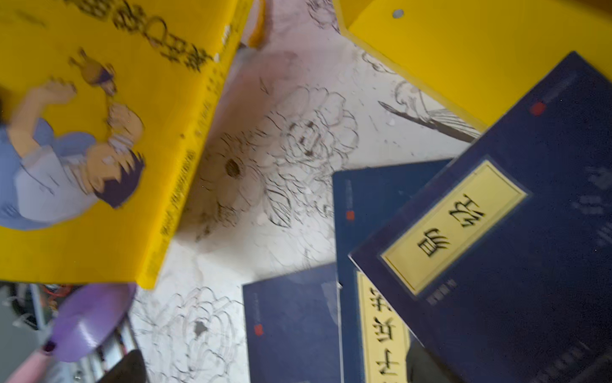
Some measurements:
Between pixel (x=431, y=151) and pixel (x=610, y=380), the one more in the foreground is pixel (x=610, y=380).
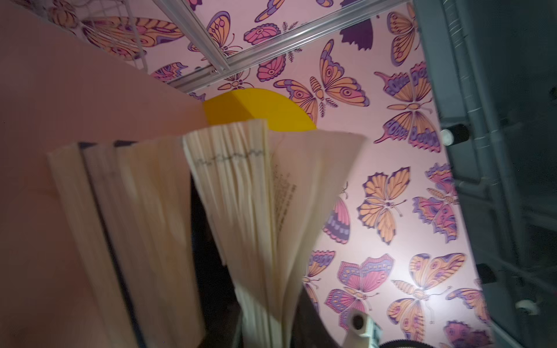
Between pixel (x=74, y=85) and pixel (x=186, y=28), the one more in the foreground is pixel (x=74, y=85).
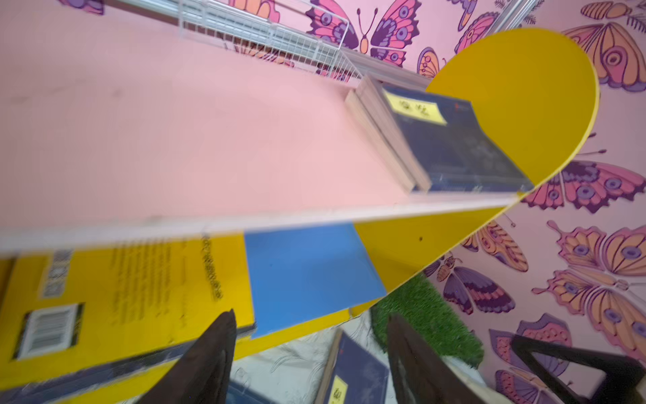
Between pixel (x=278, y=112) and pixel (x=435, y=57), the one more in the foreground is pixel (x=278, y=112).
